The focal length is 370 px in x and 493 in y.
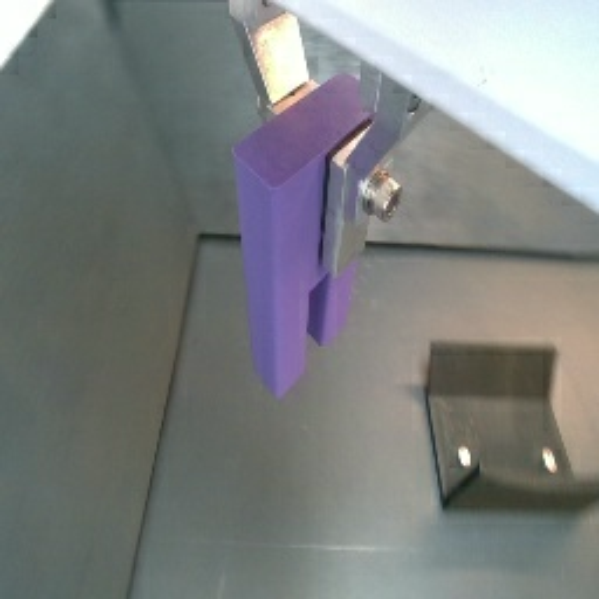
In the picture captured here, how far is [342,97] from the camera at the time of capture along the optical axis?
0.447 feet

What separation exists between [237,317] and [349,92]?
0.916 ft

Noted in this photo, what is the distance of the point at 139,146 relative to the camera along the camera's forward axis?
0.398 m

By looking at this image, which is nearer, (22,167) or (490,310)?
(22,167)

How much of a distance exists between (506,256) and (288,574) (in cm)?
36.7

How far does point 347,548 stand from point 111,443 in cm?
20.1

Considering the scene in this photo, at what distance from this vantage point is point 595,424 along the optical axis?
0.348 meters

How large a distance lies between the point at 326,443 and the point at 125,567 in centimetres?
17.7

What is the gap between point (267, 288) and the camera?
0.149 metres

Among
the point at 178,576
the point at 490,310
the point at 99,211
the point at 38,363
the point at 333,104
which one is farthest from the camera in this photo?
the point at 490,310

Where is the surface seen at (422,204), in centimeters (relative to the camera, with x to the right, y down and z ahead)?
(15.3, -8.6, 43.1)

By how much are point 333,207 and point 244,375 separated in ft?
0.828

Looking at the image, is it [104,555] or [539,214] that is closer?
[104,555]

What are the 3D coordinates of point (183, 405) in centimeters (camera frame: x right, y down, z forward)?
(-10.4, 7.4, 34.8)

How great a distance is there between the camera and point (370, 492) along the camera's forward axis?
0.316 meters

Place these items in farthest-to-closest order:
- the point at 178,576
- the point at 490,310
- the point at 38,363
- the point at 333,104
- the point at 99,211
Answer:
the point at 490,310 → the point at 99,211 → the point at 178,576 → the point at 38,363 → the point at 333,104

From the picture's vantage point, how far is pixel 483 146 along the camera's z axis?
42.0cm

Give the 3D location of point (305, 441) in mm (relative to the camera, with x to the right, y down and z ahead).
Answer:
(12, 95, 335)

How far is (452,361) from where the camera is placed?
34.3 cm

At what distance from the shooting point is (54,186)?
30.9 cm

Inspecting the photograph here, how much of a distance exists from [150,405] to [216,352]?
75 millimetres

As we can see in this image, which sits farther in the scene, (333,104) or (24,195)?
(24,195)

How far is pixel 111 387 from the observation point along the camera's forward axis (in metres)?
0.303
